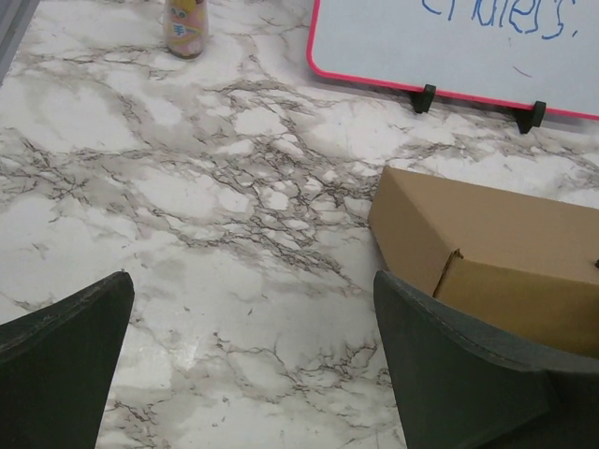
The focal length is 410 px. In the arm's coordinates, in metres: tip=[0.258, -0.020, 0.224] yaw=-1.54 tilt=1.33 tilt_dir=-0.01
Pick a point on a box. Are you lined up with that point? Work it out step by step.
Box: at (497, 250)
Where the gripper would land if lowered straight down: (212, 361)
Gap right in the image ≈ 0.173 m
Gap up in the image ≈ 0.054 m
Image right, in the arm's axes = (cos(yaw), sin(yaw)) = (cos(-1.54), sin(-1.54)) = (0.031, -1.000)
Image up, in the arm's axes = (-sin(yaw), cos(yaw)) = (1.000, 0.031)
Move = gap right × image right + gap up × image up = 0.173 × (0.031, -1.000) + 0.054 × (1.000, 0.031) = (0.059, -0.171) m
Goal = tip + move = (0.258, -0.020) + (0.059, -0.171) = (0.317, -0.191) m
Length of the move = √(0.059² + (-0.171)²) = 0.181 m
Lined up (within 0.02 m)? 0.181 ≥ 0.02, so no
